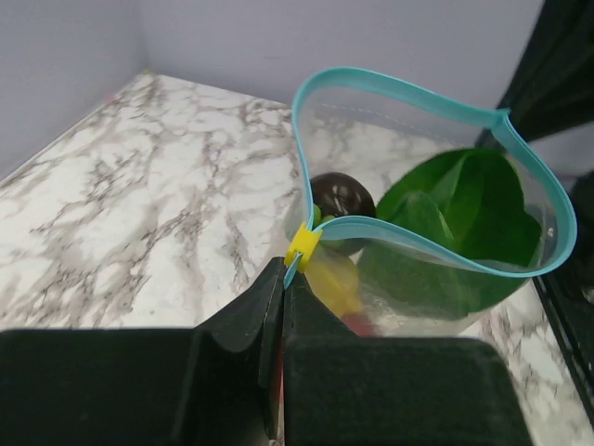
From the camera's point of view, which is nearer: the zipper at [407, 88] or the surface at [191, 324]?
the zipper at [407, 88]
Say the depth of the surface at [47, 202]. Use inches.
around 17.4 in
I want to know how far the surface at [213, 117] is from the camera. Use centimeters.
around 65.5 cm
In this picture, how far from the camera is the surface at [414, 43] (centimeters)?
around 66.6 cm
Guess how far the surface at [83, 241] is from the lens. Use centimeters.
around 41.0 cm
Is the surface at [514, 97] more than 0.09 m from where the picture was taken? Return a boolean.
true
